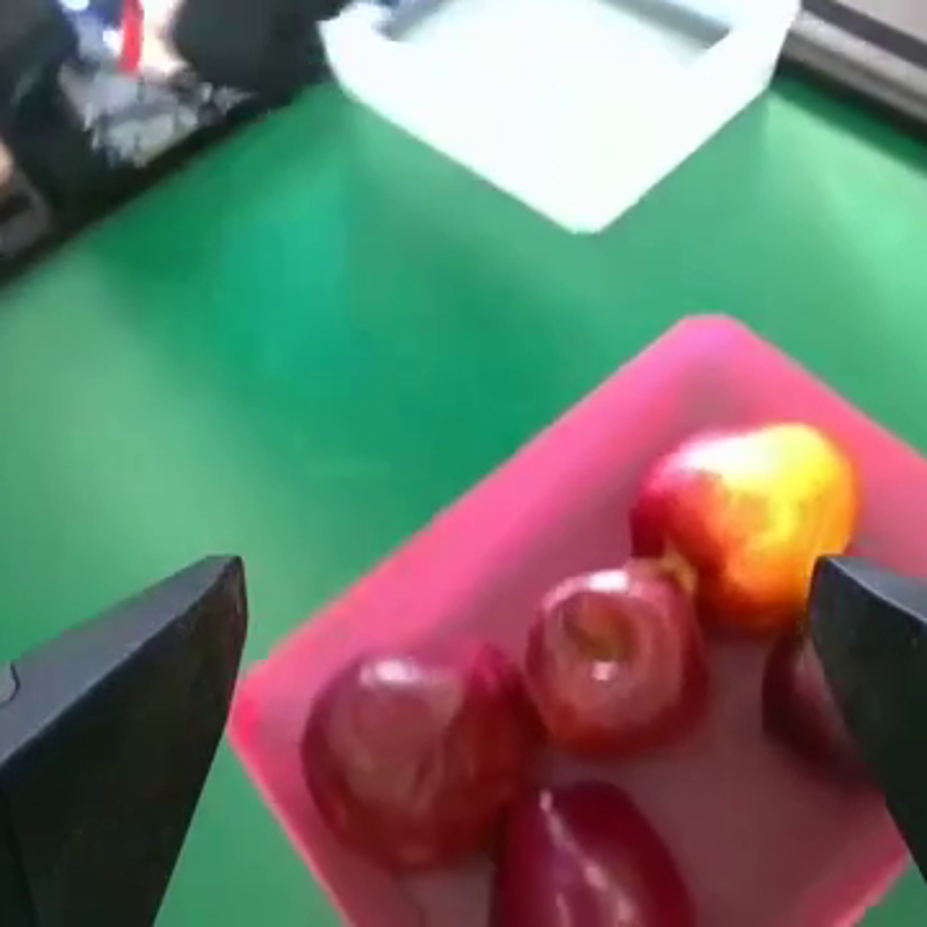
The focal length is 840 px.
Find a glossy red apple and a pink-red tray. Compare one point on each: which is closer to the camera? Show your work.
Glossy red apple: pixel (585, 863), depth ≈ 26.5 cm
Pink-red tray: pixel (786, 845), depth ≈ 30.5 cm
Compare the depths: 26.5 < 30.5
Closer to the camera: glossy red apple
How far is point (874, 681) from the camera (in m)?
0.094
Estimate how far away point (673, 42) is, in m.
0.548
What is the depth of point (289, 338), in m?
0.471
